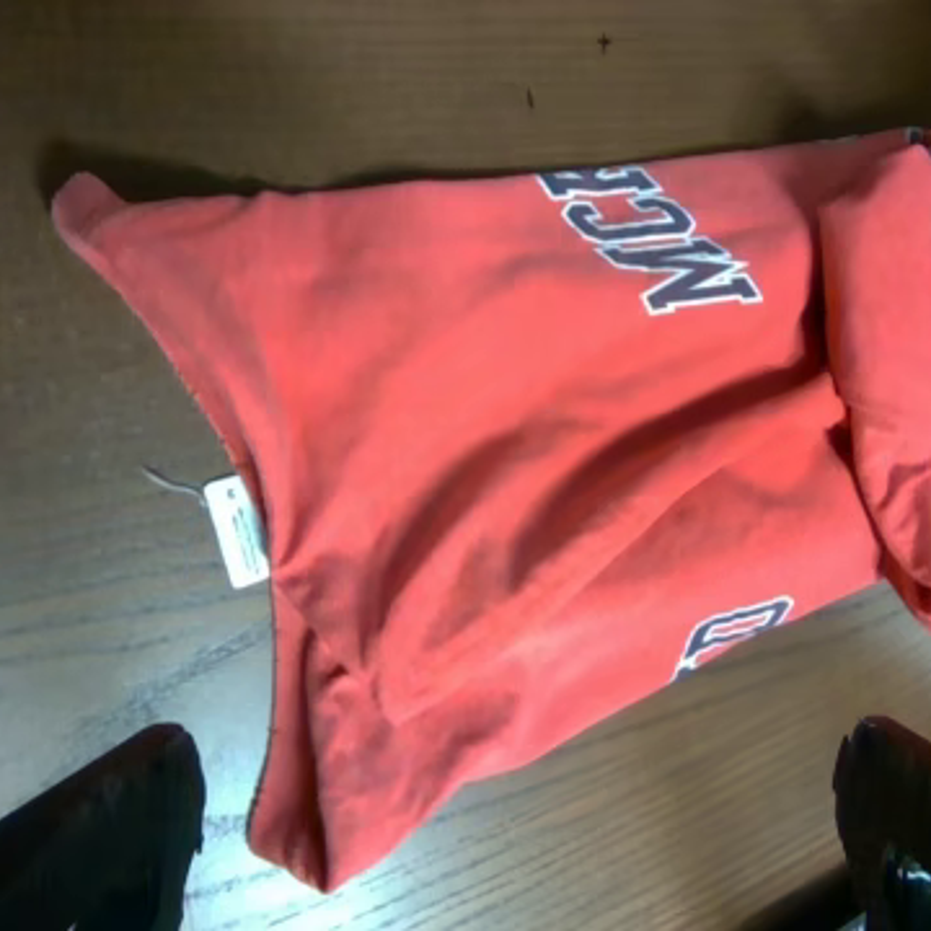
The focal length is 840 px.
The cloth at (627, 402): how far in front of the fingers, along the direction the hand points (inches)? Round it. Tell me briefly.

The axial distance from the jaws to the cloth at (627, 402) is 8 in.

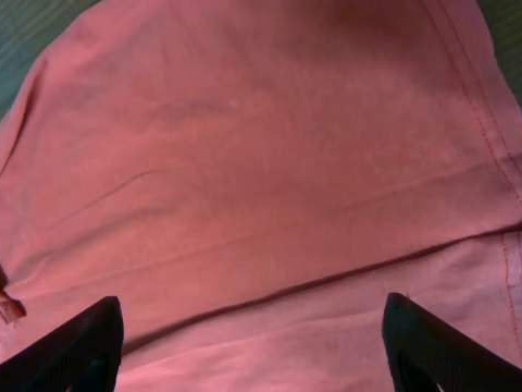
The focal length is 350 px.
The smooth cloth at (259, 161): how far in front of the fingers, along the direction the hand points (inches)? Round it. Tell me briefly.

The axial distance from the jaws to the smooth cloth at (259, 161) is 5 in.

